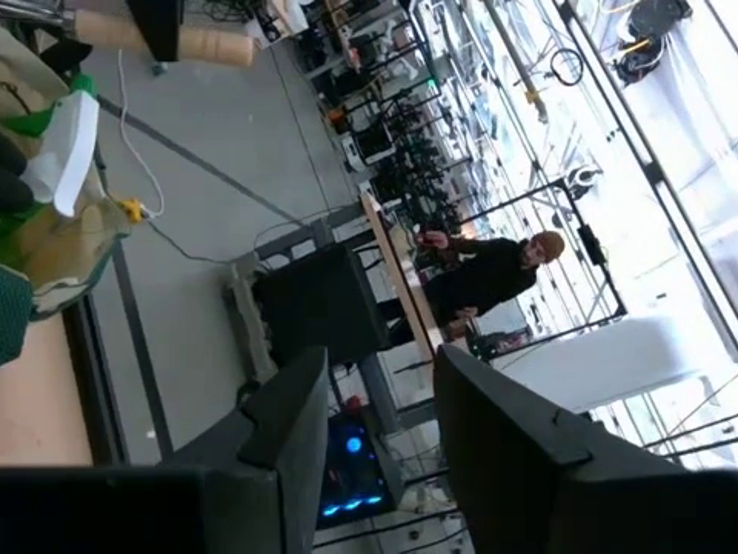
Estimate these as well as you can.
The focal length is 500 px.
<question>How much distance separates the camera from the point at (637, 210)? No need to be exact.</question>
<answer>377 centimetres or so.</answer>
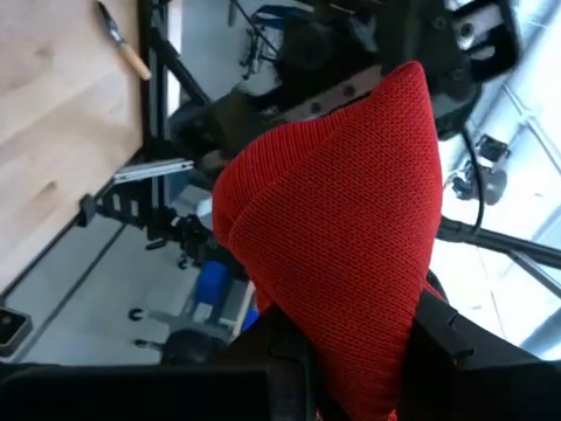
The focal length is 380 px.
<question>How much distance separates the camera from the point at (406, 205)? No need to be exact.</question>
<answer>8 centimetres or so.</answer>
